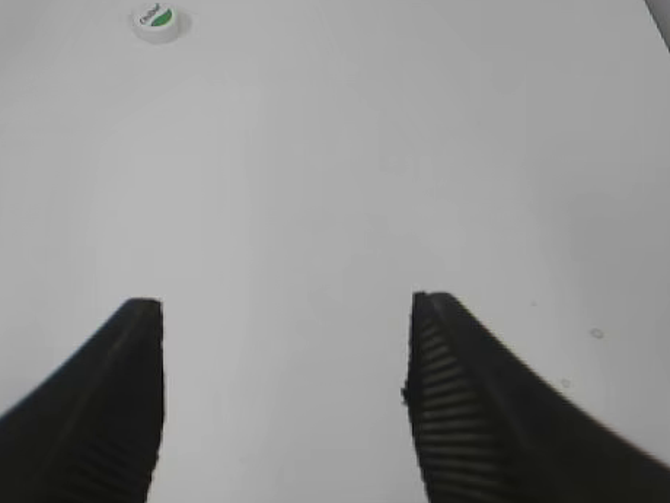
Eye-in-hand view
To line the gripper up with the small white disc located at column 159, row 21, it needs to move 8 cm to the left.
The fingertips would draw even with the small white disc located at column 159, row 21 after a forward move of 40 cm.
